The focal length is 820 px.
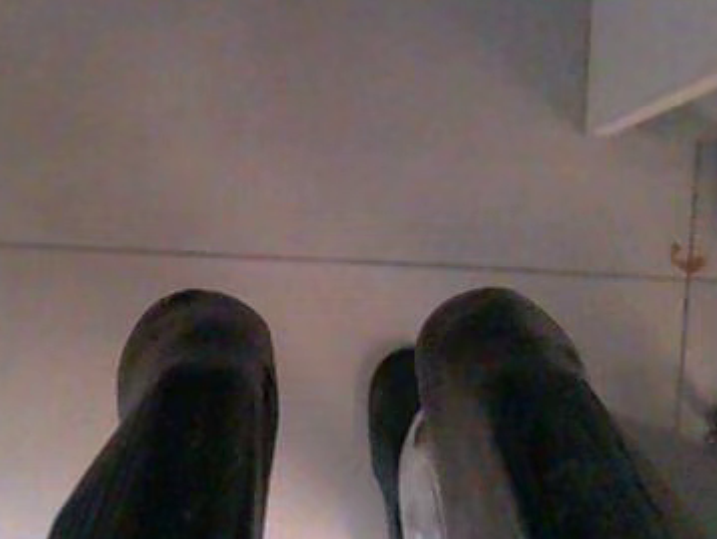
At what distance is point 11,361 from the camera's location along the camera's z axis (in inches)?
23.81

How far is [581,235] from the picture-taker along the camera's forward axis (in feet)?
2.04

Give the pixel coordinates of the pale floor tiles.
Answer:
(247,79)

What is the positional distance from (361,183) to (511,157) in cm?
11.3

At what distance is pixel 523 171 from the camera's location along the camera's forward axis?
0.62m

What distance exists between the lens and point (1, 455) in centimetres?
60.5

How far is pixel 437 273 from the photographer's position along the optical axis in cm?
61.7

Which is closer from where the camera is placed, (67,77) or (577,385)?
(577,385)

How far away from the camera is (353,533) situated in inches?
23.99

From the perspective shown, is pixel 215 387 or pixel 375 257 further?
pixel 375 257

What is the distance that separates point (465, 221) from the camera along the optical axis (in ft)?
2.03

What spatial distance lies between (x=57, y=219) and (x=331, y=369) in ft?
0.78

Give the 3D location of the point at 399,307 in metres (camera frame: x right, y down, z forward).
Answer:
(0.030, 0.029, 0.616)

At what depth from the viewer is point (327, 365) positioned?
61.3 cm

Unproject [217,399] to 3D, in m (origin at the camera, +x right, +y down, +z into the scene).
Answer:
(-0.012, 0.011, 0.070)

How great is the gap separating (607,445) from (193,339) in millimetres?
40

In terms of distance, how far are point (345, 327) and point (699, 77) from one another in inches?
11.59
